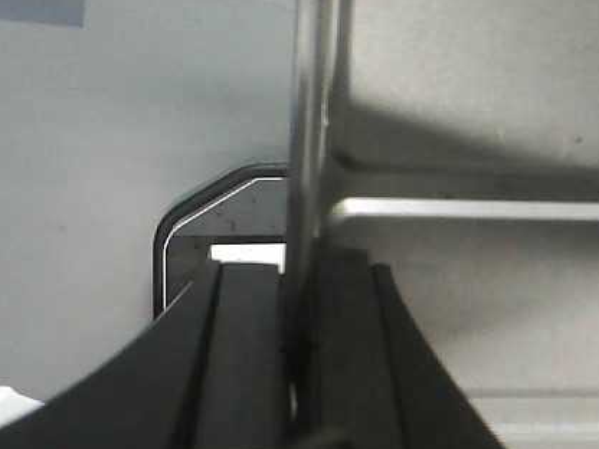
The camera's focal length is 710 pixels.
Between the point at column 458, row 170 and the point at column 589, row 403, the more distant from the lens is the point at column 589, row 403.
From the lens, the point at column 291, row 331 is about 0.111 metres away.
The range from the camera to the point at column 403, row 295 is 0.164 metres.
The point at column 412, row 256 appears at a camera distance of 0.159 metres.
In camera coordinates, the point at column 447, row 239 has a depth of 0.160 metres.
